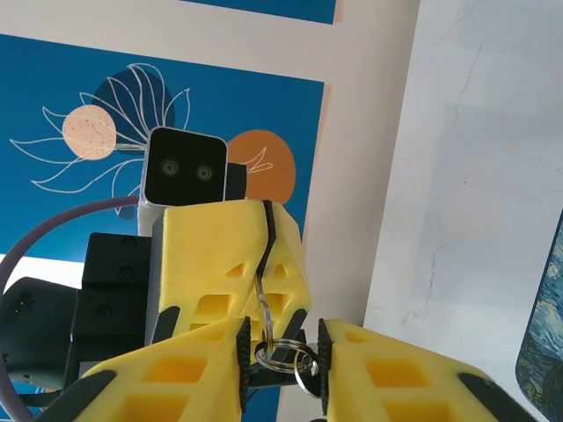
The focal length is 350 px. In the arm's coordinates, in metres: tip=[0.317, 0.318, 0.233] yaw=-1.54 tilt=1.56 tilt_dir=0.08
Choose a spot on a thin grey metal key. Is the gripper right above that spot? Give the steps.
Thin grey metal key: at (263, 308)
Spot straight below the gripper: right of the picture
Gap right in the picture ≈ -0.003 m
Gap up in the picture ≈ 0.011 m
Picture right, in the arm's axes = (cos(yaw), sin(yaw)) = (cos(-1.54), sin(-1.54)) = (0.031, -1.000)
Picture up, in the arm's axes = (-sin(yaw), cos(yaw)) = (1.000, 0.031)
Move = gap right × picture right + gap up × picture up = -0.003 × (0.031, -1.000) + 0.011 × (1.000, 0.031) = (0.011, 0.003) m
Goal = tip + move = (0.317, 0.318) + (0.011, 0.003) = (0.328, 0.321) m
Length of the move = √(0.011² + 0.003²) = 0.011 m
Lined up (within 0.02 m)? 0.011 < 0.02, so yes
